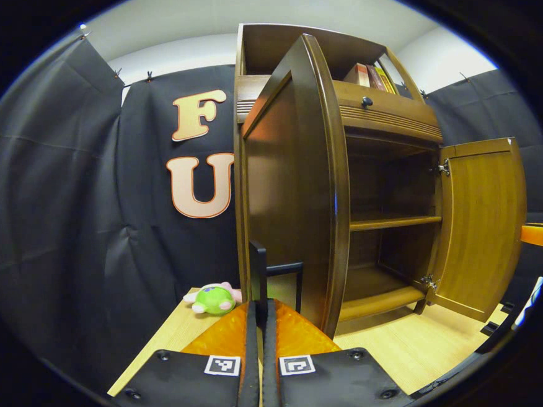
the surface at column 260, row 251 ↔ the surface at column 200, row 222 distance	85.9 cm
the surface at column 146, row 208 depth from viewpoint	85.0 cm
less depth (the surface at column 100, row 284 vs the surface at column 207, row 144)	the surface at column 100, row 284
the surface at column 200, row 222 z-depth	90.4 cm
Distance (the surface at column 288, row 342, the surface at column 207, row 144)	97.6 cm
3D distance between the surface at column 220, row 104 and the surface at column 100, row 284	114.3 cm
